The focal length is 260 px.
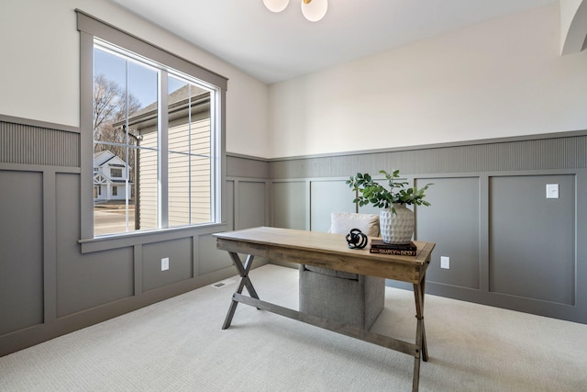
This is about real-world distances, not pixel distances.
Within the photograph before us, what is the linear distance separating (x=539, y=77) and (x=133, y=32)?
379 cm

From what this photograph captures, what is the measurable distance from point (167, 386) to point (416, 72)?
359 centimetres

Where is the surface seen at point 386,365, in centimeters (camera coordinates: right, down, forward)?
(61, 111, 169)

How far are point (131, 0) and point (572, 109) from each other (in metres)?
3.95

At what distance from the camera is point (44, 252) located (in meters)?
1.96

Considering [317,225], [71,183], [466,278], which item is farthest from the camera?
[317,225]

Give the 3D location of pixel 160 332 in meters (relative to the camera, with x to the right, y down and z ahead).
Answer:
(-1.06, 1.10, 2.08)

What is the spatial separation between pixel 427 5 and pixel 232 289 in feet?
11.3

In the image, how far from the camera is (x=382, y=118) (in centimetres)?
316

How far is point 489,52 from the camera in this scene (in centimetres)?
257

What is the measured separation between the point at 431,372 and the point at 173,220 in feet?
8.83

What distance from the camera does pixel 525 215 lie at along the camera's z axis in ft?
7.97

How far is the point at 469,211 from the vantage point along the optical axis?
8.77 feet

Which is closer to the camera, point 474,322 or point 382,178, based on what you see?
point 474,322

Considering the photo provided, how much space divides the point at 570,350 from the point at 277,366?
6.75 ft

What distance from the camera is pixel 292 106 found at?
3914 millimetres

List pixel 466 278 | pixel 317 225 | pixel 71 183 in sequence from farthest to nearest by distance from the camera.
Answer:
1. pixel 317 225
2. pixel 466 278
3. pixel 71 183

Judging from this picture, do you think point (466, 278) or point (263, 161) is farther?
point (263, 161)

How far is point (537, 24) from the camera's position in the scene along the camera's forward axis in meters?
2.36

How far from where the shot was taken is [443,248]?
9.16 feet

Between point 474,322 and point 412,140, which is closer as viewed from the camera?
point 474,322

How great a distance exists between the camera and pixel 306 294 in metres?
2.27

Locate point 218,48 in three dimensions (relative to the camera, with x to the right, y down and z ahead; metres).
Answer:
(-0.88, -1.74, 3.06)
